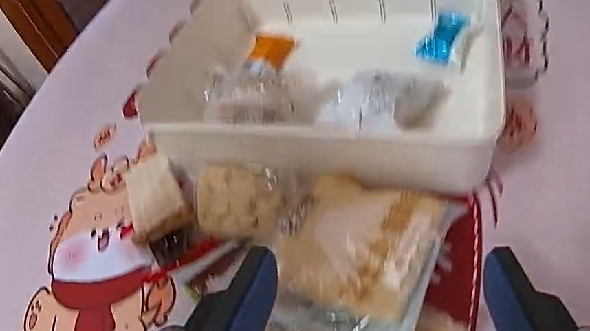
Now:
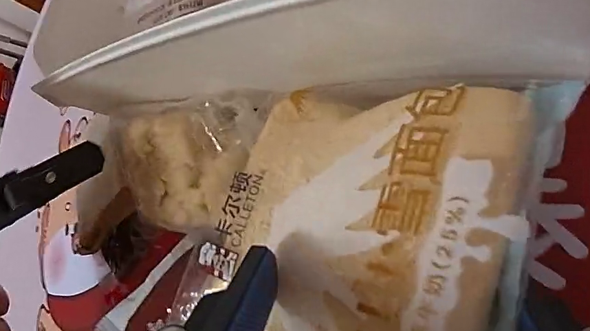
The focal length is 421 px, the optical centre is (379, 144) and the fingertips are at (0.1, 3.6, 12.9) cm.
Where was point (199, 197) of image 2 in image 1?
[252, 220]
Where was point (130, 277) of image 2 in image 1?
[173, 266]
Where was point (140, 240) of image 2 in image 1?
[190, 242]
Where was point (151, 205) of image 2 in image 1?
[212, 219]
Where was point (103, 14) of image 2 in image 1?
[179, 95]
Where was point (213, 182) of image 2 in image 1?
[264, 213]
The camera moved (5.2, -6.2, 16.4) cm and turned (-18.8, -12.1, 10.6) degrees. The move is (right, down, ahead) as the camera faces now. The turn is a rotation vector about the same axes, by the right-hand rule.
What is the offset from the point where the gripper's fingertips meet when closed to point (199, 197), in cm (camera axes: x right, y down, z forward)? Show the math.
In image 1: (252, 220)
Lens distortion: noticeable, but triangulation still works here
Corrected for the turn = (252, 220) rotated by (18.8, 12.1, -10.6) degrees = (348, 94)
Disparity in x = 348 − 199 = 149 px
Pixels from centre = 348 − 379 = -31 px
Depth = (focal length × move right − pixels from centre × move ahead) / disparity = (421 × 5.2 − (-31) × 16.4) / 149 = (2189.2 − (-508.4)) / 149 = 2697.6 / 149 = 18.1 cm
Right of the camera ≈ -8.4 cm
Down from the camera ≈ 2.5 cm
From the fingertips = (right, down, depth) − fingertips = (-8.4, 2.5, 18.1) − (0.1, 3.6, 12.9) = (-8.5, -1.1, 5.2) cm
Between the fingers? no
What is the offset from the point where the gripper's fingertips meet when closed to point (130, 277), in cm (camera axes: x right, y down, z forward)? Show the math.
In image 1: (173, 266)
Lens distortion: too large to triangulate
Depth ≈ 20.8 cm
Right of the camera ≈ -14.7 cm
Down from the camera ≈ 7.8 cm
From the fingertips = (right, down, depth) − fingertips = (-14.7, 7.8, 20.8) − (0.1, 3.6, 12.9) = (-14.8, 4.2, 7.9) cm
Between the fingers? no
